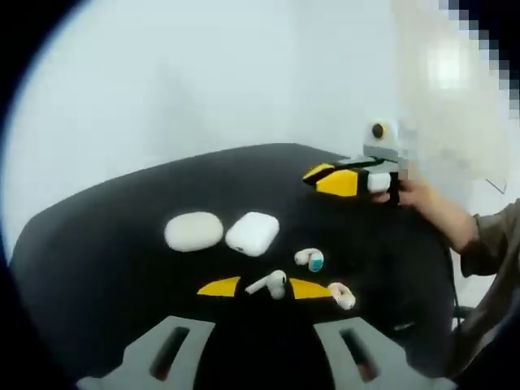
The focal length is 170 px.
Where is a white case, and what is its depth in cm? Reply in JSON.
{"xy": [252, 235], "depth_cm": 16.6}
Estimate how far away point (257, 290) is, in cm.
12.5
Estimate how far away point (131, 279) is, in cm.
11.3
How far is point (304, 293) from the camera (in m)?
0.09
